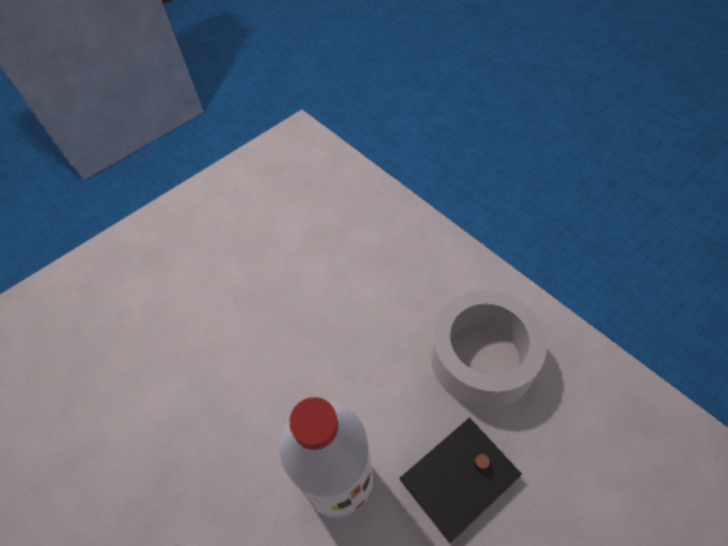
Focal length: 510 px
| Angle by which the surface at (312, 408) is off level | 0 degrees |
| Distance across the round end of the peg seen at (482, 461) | 1.2 cm |
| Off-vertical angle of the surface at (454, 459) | 90 degrees |
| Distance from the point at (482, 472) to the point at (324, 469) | 18.7 cm |
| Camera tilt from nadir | 33 degrees |
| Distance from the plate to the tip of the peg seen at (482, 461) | 1.2 cm |
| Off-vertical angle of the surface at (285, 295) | 90 degrees |
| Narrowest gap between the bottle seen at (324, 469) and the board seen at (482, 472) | 2.5 cm |
